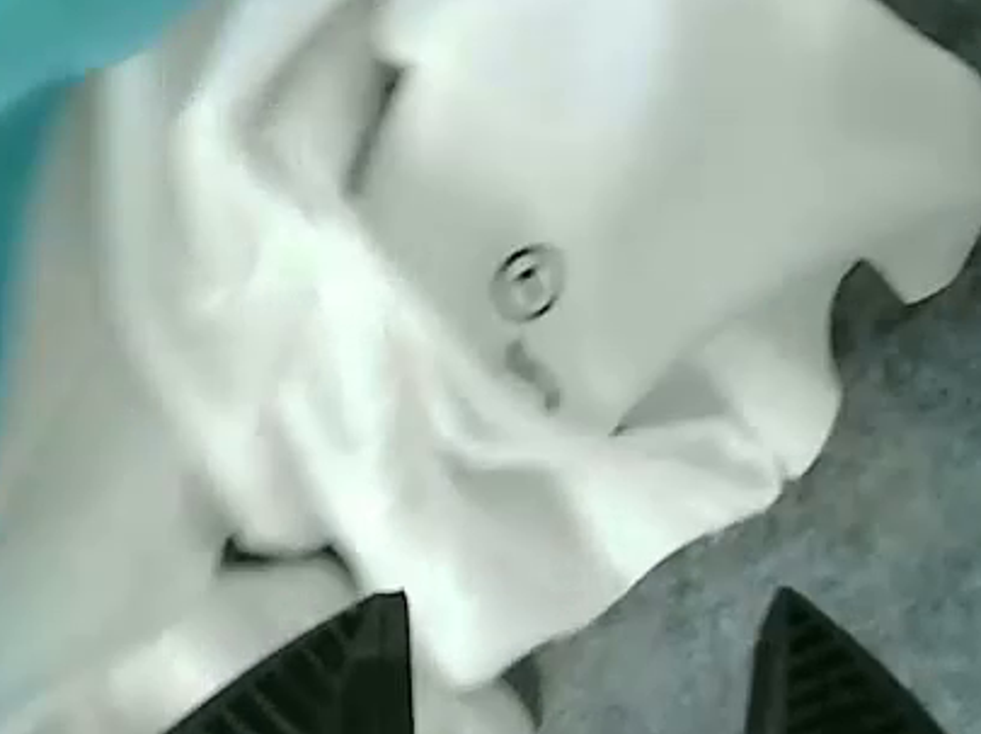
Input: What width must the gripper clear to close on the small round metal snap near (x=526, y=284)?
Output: Maybe 1.2 centimeters.
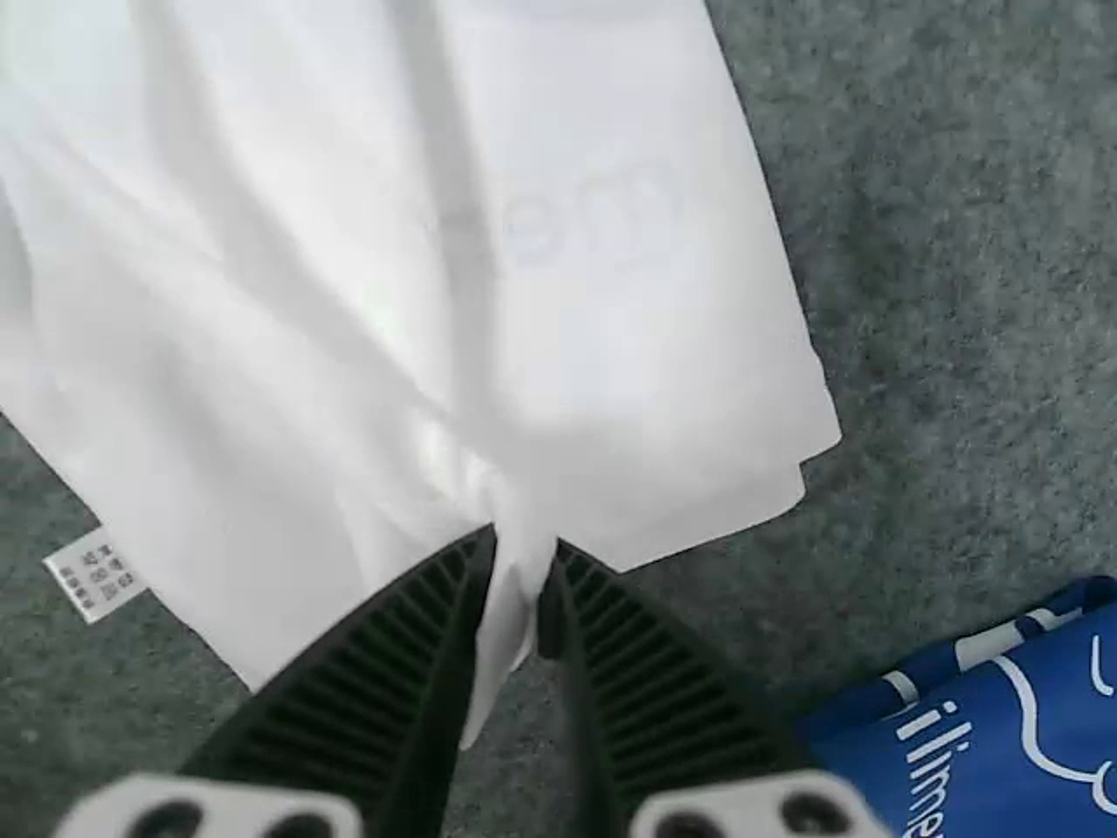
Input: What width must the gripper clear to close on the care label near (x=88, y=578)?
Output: Maybe 1.3 centimeters.
